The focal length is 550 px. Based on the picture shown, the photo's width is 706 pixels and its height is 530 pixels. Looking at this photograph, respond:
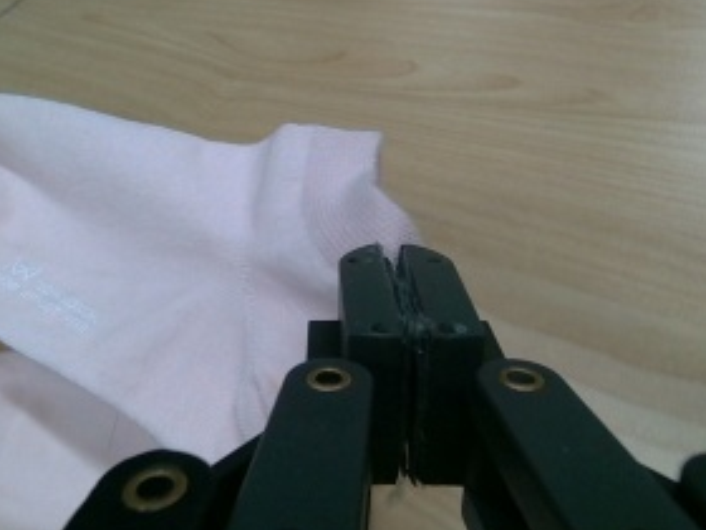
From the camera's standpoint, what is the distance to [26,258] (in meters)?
0.161

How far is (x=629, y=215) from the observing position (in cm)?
19.1

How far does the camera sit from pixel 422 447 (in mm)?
82

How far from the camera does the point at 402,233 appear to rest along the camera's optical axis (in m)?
0.111

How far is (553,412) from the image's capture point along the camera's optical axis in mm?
66

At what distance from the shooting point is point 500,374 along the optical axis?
0.074 m

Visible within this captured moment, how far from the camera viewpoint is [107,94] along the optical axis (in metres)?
0.315

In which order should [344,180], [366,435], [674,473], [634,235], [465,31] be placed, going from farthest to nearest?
[465,31], [634,235], [674,473], [344,180], [366,435]

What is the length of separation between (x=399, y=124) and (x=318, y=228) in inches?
5.67

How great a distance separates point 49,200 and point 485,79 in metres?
0.184

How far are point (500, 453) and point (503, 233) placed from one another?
142mm

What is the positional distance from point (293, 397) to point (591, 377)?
125 millimetres

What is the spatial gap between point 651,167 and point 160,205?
6.72 inches

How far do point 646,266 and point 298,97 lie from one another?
175 mm

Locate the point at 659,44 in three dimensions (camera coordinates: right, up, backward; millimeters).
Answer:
(131, 95, -235)

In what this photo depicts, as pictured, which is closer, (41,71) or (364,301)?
(364,301)

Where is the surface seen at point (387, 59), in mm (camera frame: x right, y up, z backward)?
(17, 102, -272)

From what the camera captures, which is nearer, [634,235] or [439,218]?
[634,235]

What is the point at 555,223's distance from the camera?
0.196 meters

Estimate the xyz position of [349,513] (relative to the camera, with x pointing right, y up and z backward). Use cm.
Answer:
(0.0, -2.3, -5.1)

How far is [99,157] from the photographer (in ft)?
0.502

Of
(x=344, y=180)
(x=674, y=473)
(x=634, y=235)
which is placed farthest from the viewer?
(x=634, y=235)

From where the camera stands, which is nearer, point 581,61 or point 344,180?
point 344,180
